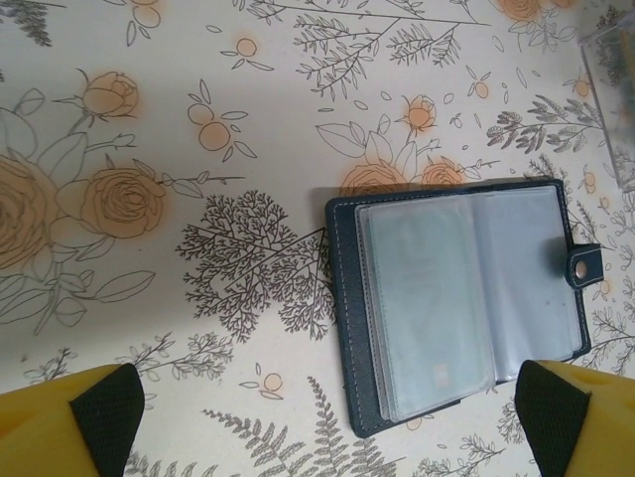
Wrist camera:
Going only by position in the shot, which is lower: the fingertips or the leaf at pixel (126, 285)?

In the shot, the fingertips appear lower than the leaf at pixel (126, 285).

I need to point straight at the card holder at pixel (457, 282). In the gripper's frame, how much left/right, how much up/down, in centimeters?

Go 6.4cm right and 2.8cm down.

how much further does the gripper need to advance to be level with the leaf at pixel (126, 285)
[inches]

About 1.9in along the axis.

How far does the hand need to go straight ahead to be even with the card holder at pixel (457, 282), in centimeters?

Estimated 8.8cm.

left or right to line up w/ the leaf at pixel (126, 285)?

Going by the photo, left.

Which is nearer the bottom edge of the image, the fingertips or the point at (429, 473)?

The point at (429, 473) is closer to the bottom edge than the fingertips.

